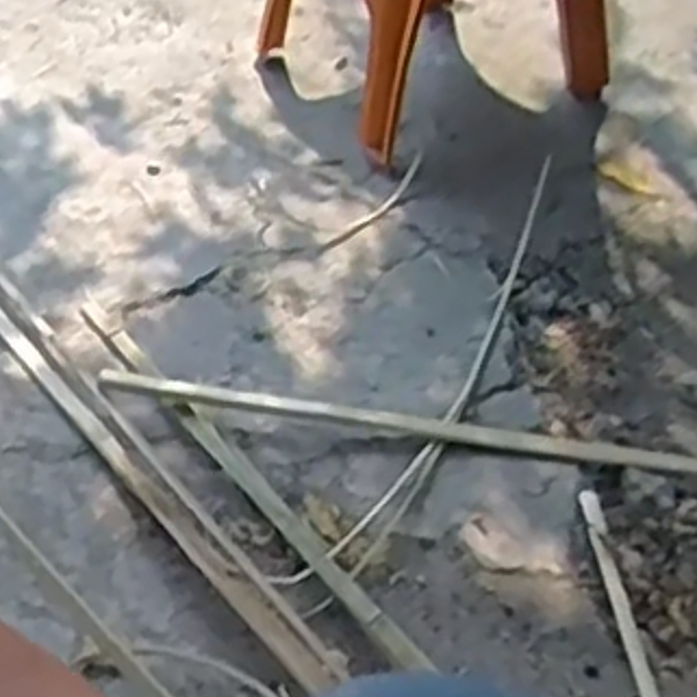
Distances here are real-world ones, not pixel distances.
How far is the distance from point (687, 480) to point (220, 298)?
1.614 feet

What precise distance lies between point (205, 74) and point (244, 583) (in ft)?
2.96

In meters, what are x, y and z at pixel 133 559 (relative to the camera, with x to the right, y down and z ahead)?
(-0.178, 0.175, 1.038)

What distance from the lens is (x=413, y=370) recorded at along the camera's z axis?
49.67 inches

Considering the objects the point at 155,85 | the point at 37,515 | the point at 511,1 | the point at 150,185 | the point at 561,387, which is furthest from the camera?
the point at 511,1

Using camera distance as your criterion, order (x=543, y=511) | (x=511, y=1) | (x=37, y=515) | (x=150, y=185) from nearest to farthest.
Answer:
1. (x=37, y=515)
2. (x=543, y=511)
3. (x=150, y=185)
4. (x=511, y=1)

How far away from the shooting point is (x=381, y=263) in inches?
55.12

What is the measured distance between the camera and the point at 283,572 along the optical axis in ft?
3.50

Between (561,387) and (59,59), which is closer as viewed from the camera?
(561,387)

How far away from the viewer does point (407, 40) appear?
152.7 cm

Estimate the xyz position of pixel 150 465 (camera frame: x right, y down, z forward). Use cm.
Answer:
(-17.1, 10.1, 108.0)

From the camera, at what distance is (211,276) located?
1.32 meters

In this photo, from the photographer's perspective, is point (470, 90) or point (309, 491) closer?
point (309, 491)

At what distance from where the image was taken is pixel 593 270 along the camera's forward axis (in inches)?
58.61

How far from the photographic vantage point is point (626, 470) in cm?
121.5

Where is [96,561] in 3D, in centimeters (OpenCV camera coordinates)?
(-20.7, 17.5, 102.7)

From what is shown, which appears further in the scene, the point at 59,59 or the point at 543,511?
the point at 59,59

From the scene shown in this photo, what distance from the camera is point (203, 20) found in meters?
1.82

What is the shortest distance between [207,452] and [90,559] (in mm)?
151

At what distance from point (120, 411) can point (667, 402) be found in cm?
58.0

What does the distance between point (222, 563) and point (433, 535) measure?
19.9 centimetres

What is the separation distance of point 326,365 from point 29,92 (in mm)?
615

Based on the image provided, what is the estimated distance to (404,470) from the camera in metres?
1.15
